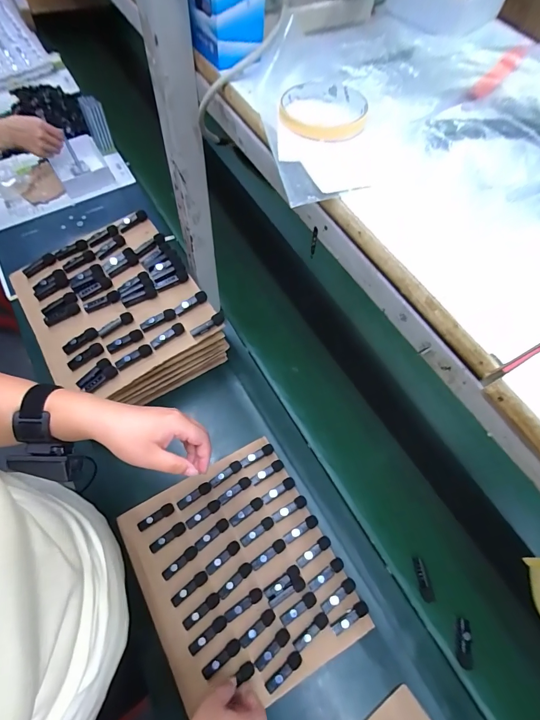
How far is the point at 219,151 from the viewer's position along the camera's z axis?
0.920m

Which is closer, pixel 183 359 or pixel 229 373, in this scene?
pixel 183 359

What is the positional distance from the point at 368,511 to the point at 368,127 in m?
0.576

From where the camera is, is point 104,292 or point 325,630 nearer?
point 325,630

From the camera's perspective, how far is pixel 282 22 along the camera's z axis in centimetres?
36.1

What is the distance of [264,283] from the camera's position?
944 mm

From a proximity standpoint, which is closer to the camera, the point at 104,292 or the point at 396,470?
the point at 104,292

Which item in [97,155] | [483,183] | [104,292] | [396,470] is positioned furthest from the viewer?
[97,155]

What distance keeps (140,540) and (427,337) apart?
545 millimetres

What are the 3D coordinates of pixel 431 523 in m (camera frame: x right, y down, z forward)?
(0.336, 0.345, 0.687)

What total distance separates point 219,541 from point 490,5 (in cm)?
80.1

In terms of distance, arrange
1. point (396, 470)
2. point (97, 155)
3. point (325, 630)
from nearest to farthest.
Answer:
point (325, 630) < point (396, 470) < point (97, 155)

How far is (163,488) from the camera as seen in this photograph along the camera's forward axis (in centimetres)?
59.6

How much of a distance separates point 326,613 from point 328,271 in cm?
73.7

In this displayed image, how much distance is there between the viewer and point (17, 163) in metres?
1.035

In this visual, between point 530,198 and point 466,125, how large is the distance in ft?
0.291

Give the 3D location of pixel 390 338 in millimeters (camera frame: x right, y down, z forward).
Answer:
(316, -50, 904)

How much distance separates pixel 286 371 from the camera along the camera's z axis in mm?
725

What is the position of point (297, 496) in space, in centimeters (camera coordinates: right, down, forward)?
(4.8, 24.5, 58.2)

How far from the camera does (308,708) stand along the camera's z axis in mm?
460

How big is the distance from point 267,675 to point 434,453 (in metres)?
0.498

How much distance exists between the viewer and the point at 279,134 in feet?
1.076

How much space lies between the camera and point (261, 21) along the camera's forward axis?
0.366 meters
